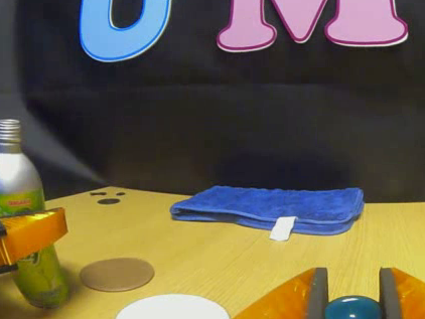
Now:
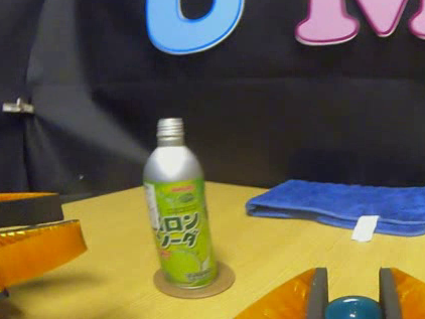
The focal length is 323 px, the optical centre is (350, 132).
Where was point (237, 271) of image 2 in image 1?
[157, 270]
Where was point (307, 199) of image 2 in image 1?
[229, 203]
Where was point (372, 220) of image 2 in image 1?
[289, 221]
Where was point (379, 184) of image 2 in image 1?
[300, 188]
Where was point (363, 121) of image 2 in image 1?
[280, 125]
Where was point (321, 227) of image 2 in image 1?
[241, 229]
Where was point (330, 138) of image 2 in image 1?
[250, 143]
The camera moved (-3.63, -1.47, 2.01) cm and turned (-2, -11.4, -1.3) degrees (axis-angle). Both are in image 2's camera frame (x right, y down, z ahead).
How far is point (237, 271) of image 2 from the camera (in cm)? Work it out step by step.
Match in image 1: (157, 270)
Lens distortion: too large to triangulate
Depth ≈ 35.4 cm
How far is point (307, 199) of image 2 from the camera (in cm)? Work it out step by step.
Match in image 1: (229, 203)
Lens distortion: too large to triangulate
Depth ≈ 63.1 cm
